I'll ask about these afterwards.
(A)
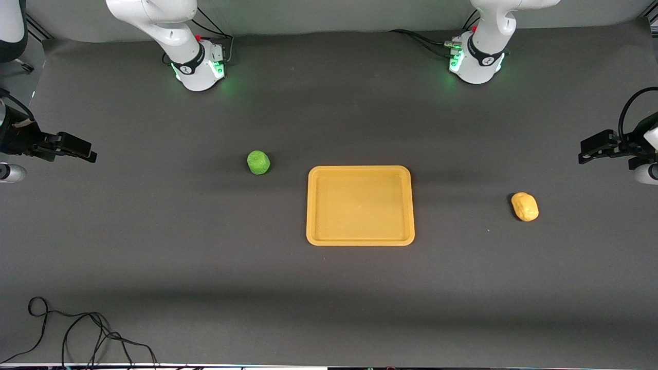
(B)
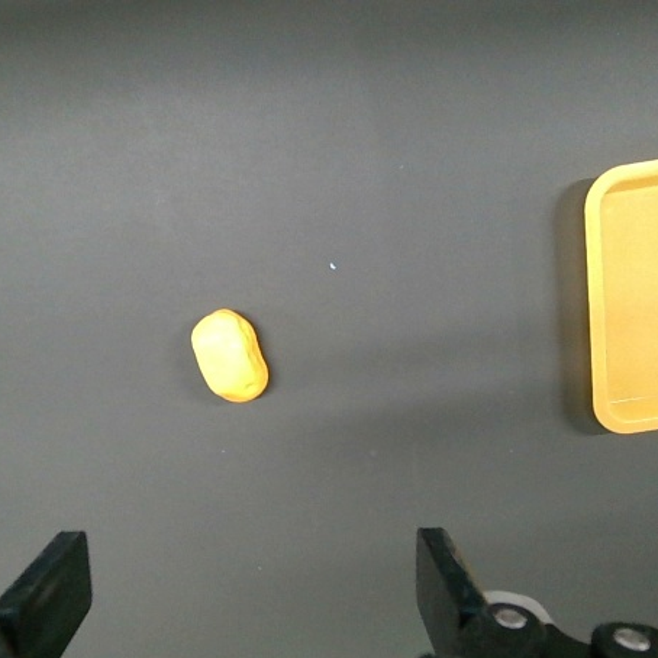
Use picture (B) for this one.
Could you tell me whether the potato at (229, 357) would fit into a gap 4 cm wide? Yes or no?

No.

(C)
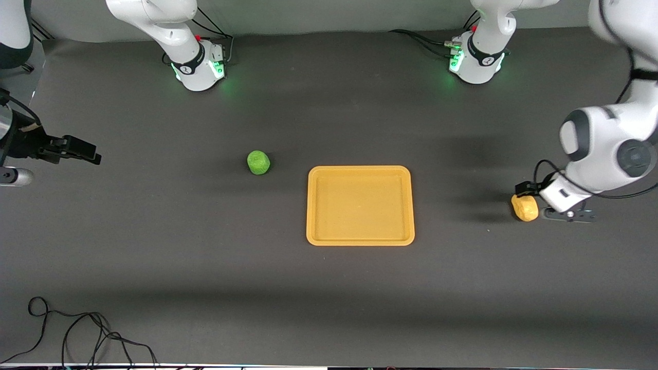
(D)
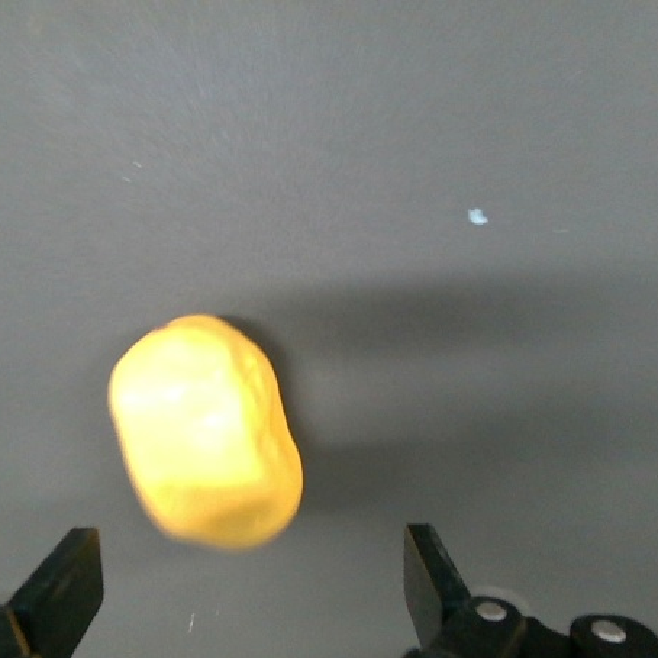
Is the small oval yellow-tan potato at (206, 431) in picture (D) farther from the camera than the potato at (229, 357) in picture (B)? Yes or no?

No.

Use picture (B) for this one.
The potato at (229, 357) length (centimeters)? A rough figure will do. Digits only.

9

